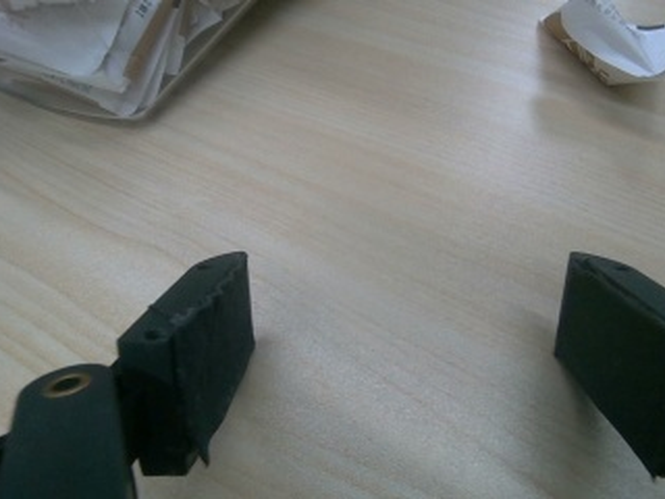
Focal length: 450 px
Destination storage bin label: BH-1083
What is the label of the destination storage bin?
BH-1083
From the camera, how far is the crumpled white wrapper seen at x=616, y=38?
approx. 13.8cm
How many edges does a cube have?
Twelve edges
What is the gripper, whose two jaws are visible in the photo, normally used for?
It is normally used for grasping and holding objects.
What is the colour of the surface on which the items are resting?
Light beige-brown
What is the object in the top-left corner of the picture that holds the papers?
A tray
